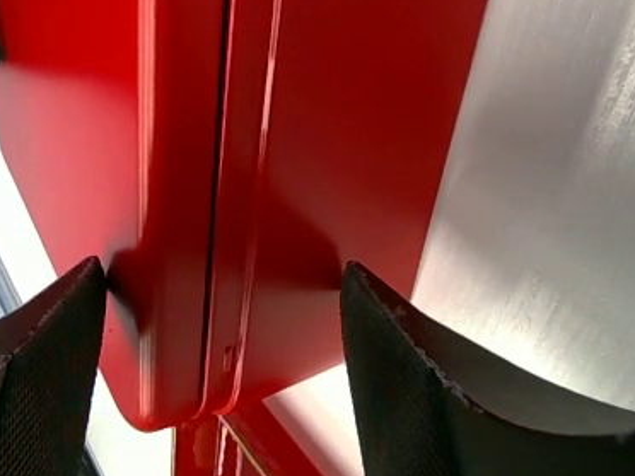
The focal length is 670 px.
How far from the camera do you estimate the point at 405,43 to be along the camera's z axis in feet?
0.410

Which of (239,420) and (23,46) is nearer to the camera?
(23,46)

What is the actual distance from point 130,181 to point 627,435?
9.0 centimetres

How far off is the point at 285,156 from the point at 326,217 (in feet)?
0.067

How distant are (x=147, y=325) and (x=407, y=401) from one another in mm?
56

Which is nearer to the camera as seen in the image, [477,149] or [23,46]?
[477,149]

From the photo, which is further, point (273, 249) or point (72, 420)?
point (273, 249)

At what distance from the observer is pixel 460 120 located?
0.147 meters

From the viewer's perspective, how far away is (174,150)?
0.109 m

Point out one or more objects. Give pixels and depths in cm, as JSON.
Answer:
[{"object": "box", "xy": [190, 215], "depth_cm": 11.8}]

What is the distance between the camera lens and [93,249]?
148 millimetres

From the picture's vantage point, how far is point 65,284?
123 millimetres

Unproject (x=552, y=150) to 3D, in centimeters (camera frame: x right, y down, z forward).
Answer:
(4.4, -1.7, 13.2)

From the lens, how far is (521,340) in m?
0.150

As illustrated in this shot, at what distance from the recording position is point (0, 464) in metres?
0.079

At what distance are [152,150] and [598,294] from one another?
0.086m

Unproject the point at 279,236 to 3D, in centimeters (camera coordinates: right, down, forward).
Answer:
(-0.8, 0.0, 13.2)

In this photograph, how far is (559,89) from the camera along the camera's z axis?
0.417 ft
